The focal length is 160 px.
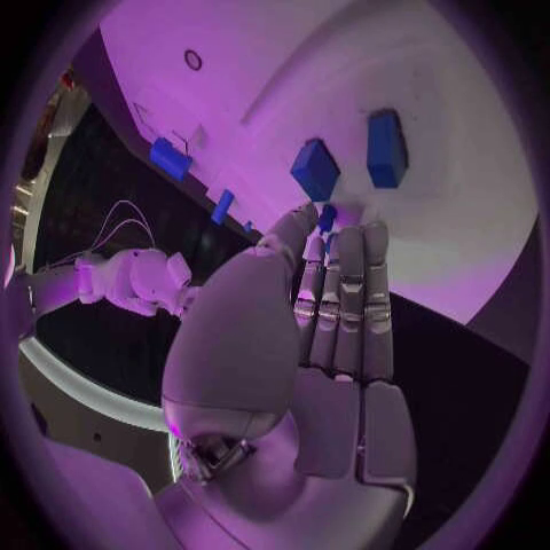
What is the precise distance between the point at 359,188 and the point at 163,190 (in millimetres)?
697

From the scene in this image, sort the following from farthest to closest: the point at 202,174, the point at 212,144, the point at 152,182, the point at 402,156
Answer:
the point at 152,182 > the point at 202,174 > the point at 212,144 > the point at 402,156

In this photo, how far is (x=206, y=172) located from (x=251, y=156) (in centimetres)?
12.7

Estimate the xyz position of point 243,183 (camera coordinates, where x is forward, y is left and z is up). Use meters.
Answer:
(0.162, 0.037, 0.082)

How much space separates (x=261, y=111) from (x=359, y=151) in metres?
0.053

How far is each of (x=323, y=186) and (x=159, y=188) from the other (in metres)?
0.691

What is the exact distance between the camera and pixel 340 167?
0.068 meters

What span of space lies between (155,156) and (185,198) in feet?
1.559

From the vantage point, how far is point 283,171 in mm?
105

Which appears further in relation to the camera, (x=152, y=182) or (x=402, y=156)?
(x=152, y=182)

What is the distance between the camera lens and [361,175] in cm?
6.4

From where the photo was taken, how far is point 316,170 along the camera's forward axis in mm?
64

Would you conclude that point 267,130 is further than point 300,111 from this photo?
Yes

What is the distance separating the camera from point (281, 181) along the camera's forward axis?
0.390 ft

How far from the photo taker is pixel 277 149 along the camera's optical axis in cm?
8.7

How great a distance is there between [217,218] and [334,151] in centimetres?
16.1

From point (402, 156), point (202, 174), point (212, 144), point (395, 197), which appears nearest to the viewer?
point (402, 156)

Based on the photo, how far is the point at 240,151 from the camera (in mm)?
113

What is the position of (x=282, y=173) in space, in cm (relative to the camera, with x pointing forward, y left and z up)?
(10.8, -0.5, 6.1)

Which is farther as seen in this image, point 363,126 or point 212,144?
point 212,144

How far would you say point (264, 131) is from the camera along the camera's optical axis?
79 mm

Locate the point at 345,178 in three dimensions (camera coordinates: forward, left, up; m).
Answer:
(0.073, -0.037, 0.041)

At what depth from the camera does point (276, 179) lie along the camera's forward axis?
4.72 inches
